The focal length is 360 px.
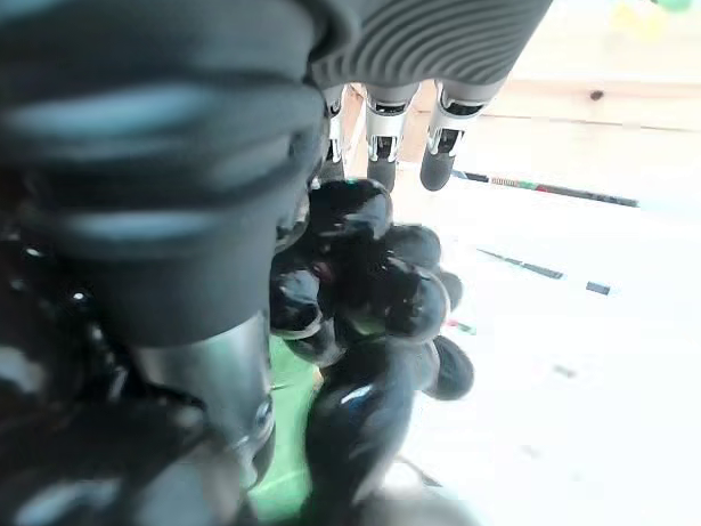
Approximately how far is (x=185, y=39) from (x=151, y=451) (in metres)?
0.057

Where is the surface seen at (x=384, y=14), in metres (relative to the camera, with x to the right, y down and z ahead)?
(0.006, -0.045, 0.068)

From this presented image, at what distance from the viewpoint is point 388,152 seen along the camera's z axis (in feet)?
0.573

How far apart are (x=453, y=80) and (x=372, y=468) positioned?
9.6 centimetres

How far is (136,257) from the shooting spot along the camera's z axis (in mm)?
50

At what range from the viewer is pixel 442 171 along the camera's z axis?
0.176 m

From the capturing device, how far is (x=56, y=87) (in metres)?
0.040

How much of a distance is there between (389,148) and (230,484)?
15.1cm

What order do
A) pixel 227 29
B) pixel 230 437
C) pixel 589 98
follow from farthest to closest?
1. pixel 589 98
2. pixel 230 437
3. pixel 227 29

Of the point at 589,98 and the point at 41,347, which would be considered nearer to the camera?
the point at 41,347

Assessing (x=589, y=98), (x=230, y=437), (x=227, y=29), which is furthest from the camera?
(x=589, y=98)

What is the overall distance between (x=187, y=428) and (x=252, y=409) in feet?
0.047

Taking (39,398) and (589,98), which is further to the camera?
(589,98)

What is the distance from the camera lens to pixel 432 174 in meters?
0.178

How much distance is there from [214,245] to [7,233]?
29 millimetres

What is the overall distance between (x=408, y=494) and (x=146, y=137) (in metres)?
0.082

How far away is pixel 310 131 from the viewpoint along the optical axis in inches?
2.44

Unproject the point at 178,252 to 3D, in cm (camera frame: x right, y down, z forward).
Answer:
(-2.5, -0.2, 5.2)

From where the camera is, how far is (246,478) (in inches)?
2.64

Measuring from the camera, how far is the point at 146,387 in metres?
0.062

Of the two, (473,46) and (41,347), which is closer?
(41,347)

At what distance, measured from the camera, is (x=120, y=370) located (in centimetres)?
6.1

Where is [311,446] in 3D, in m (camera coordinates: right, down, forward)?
(-0.009, 0.040, 0.077)
